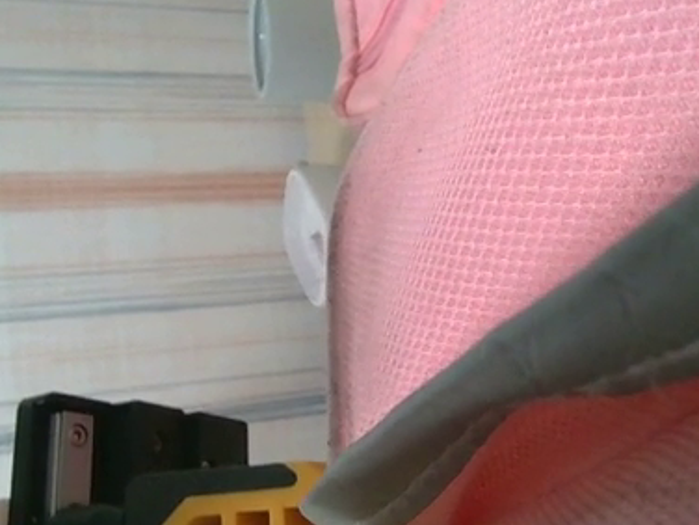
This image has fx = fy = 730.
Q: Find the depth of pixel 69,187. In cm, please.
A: 72.0 cm
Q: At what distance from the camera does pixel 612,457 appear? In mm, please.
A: 65 mm
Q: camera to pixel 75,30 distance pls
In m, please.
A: 0.750 m
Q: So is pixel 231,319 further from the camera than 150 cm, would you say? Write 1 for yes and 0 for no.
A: 0
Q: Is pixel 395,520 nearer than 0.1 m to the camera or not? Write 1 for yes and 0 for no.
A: 1
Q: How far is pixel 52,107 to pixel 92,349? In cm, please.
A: 23.0 cm
